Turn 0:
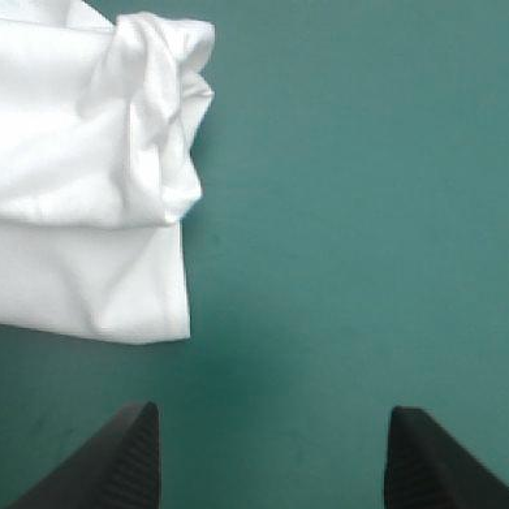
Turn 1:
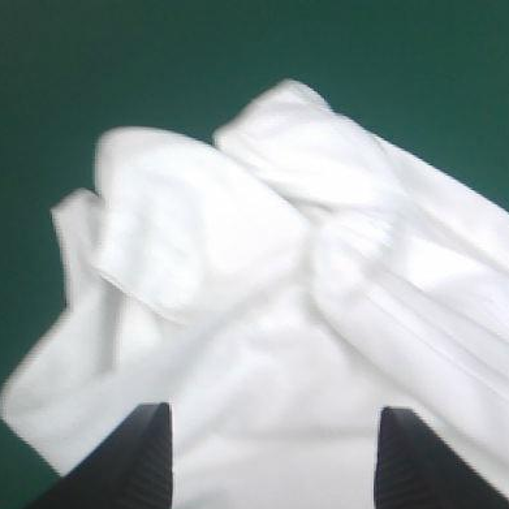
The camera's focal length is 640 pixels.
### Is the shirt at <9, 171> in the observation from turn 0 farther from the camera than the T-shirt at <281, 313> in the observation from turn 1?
No.

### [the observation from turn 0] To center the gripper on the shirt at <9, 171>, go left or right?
Left.

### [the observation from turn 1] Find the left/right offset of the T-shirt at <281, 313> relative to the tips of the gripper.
Right by 5 millimetres.

